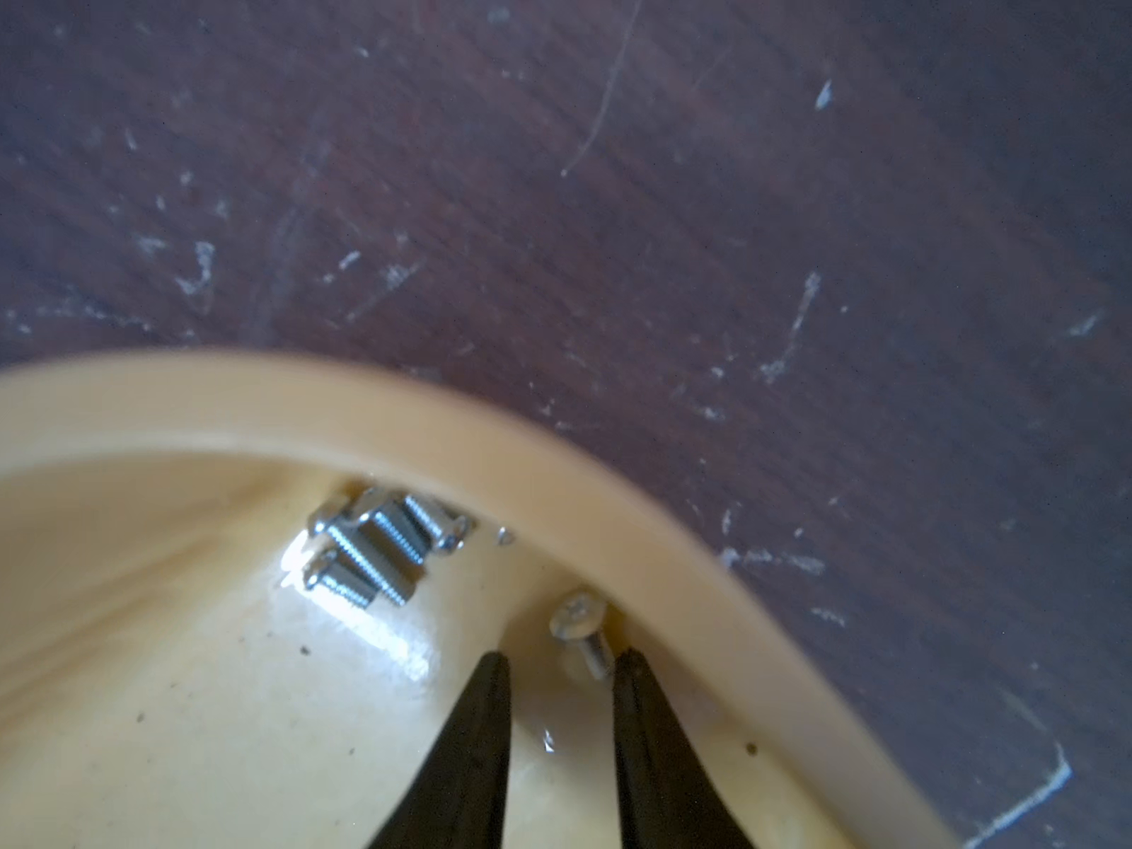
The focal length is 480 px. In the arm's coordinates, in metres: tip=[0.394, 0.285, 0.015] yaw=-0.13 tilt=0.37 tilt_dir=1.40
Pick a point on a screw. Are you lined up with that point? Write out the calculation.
Screw: pixel (580, 614)
Where the gripper would land: (556, 680)
Offset right in the image ≈ 0.004 m
Offset up in the image ≈ 0.014 m
Image right, in the arm's axes = (cos(yaw), sin(yaw)) = (cos(-0.13), sin(-0.13)) = (0.992, -0.130)
Image up, in the arm's axes = (-sin(yaw), cos(yaw)) = (0.130, 0.992)
Move = offset right × image right + offset up × image up = 0.004 × (0.992, -0.130) + 0.014 × (0.130, 0.992) = (0.006, 0.013) m
Target = tip + move = (0.394, 0.285) + (0.006, 0.013) = (0.400, 0.298) m
Distance to move = √(0.006² + 0.013²) = 0.014 m
Lined up (within 0.02 m)? 0.014 < 0.02, so yes
